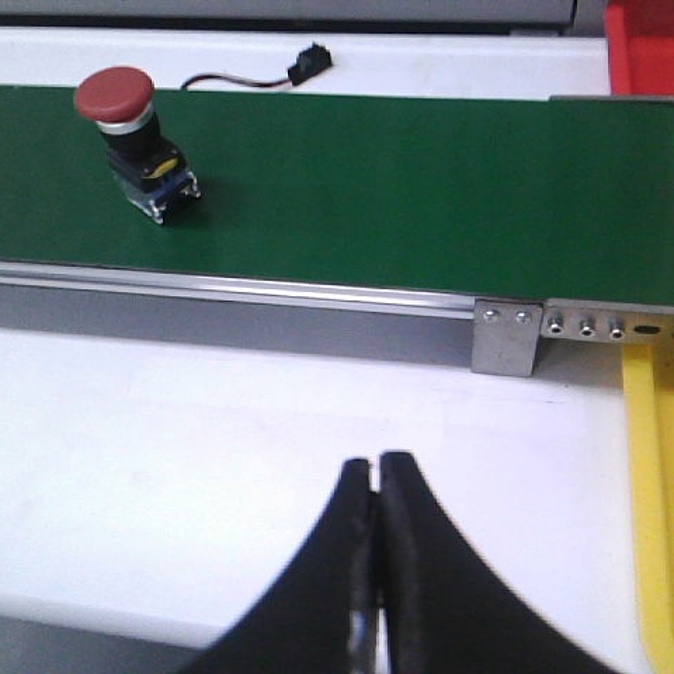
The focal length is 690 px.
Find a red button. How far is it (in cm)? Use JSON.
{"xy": [115, 94], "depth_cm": 32.9}
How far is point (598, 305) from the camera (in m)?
0.32
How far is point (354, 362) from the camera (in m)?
0.40
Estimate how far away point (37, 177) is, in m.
0.41
